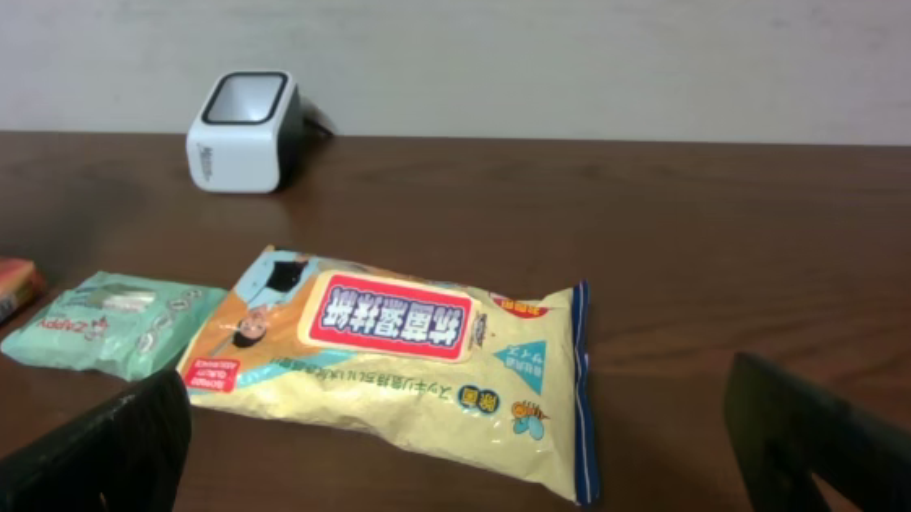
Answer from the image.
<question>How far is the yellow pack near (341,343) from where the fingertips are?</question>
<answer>18.6 centimetres</answer>
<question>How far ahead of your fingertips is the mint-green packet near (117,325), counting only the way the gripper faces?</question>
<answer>17.7 centimetres</answer>
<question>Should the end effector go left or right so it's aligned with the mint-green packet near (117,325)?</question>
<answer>Left</answer>
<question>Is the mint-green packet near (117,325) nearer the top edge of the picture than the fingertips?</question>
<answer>Yes</answer>
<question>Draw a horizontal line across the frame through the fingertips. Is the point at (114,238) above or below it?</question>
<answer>Above</answer>
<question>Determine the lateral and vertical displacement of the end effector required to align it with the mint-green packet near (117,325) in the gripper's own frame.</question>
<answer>19.1 centimetres left, 11.3 centimetres down</answer>
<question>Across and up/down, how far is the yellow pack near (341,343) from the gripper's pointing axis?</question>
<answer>5.3 centimetres left, 10.0 centimetres down</answer>
